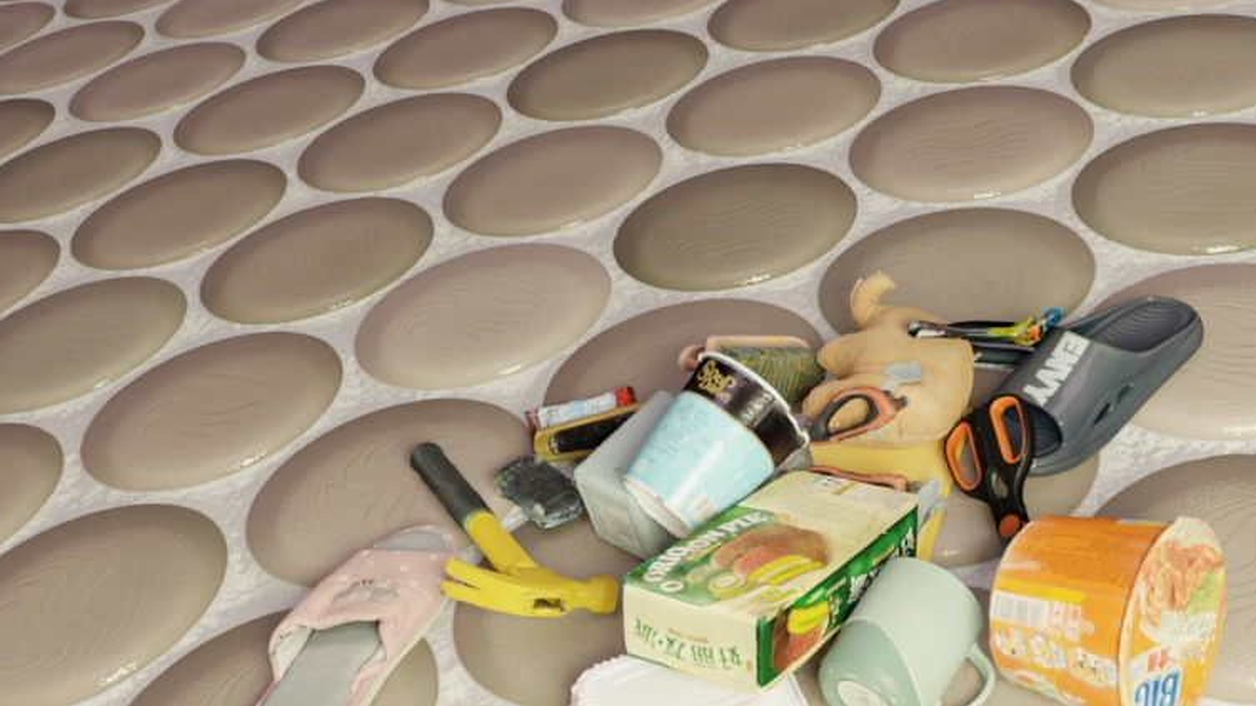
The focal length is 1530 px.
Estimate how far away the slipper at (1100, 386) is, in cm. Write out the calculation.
Opposite edges: (1031, 473), (1195, 310)
True size across the line of sight: about 19.7 cm
Size in pixels = sqrt((1195 - 1031)^2 + (473 - 310)^2) = 231 px
Depth = focal length * true size / size in pixels = 1530 * 19.7 / 231 = 130.5 cm
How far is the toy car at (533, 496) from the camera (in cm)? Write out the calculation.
Opposite edges: (509, 462), (574, 520)
True size across the line of sight: about 7.6 cm
Size in pixels = sqrt((574 - 509)^2 + (520 - 462)^2) = 87 px
Depth = focal length * true size / size in pixels = 1530 * 7.6 / 87 = 133.7 cm
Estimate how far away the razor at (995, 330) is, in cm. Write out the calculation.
Opposite edges: (908, 334), (1064, 318)
True size across the line of sight: about 13.3 cm
Size in pixels = sqrt((1064 - 908)^2 + (334 - 318)^2) = 157 px
Depth = focal length * true size / size in pixels = 1530 * 13.3 / 157 = 129.6 cm
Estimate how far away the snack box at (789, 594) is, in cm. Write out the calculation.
Opposite edges: (646, 661), (913, 491)
True size across the line of sight: about 22.9 cm
Size in pixels = sqrt((913 - 646)^2 + (661 - 491)^2) = 317 px
Depth = focal length * true size / size in pixels = 1530 * 22.9 / 317 = 110.5 cm
